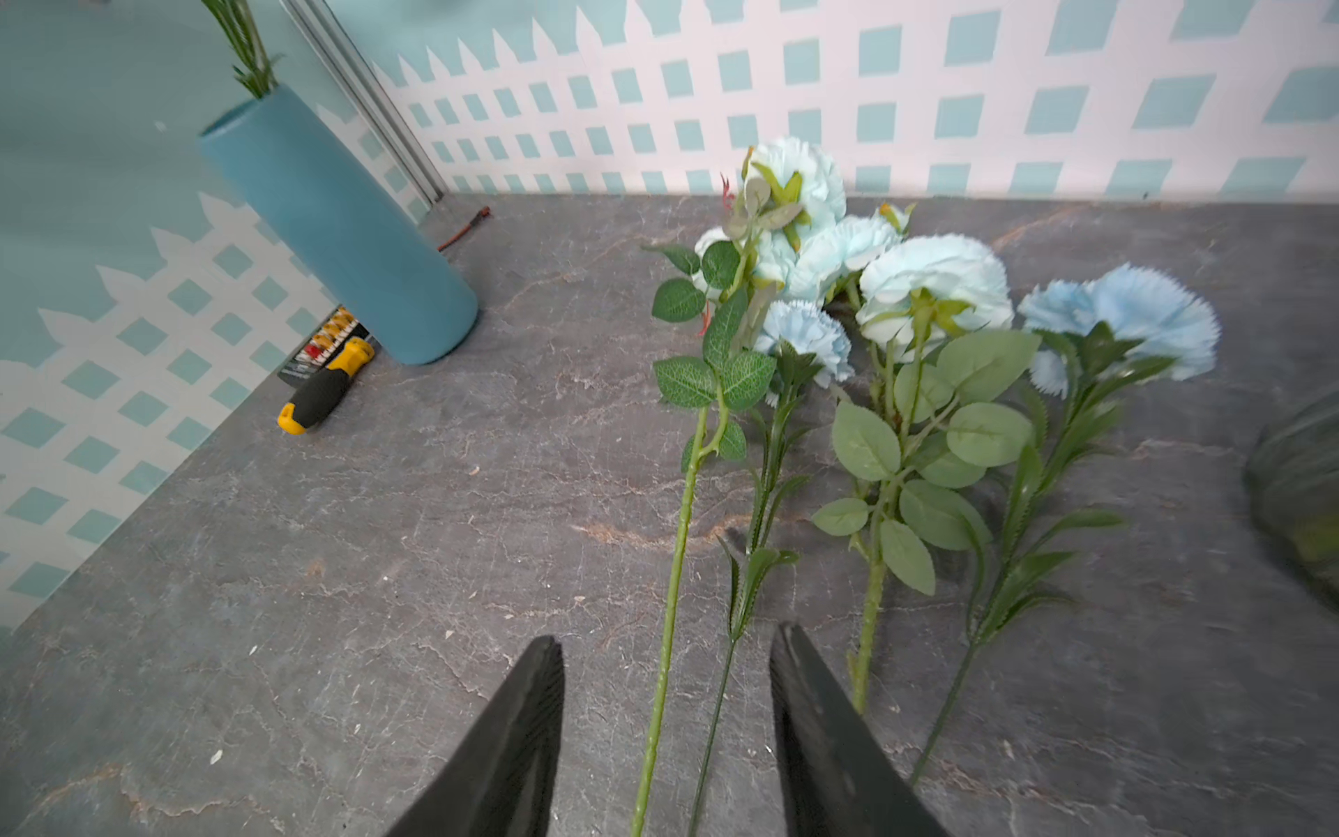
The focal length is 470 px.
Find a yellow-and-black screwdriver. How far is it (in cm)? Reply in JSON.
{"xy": [318, 396], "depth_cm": 46.0}
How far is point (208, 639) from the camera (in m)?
0.356
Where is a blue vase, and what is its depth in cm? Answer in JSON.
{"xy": [290, 167], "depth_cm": 33.8}
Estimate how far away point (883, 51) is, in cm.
36.8
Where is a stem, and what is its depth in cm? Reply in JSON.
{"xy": [694, 460], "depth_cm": 26.8}
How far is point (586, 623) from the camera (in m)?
0.273
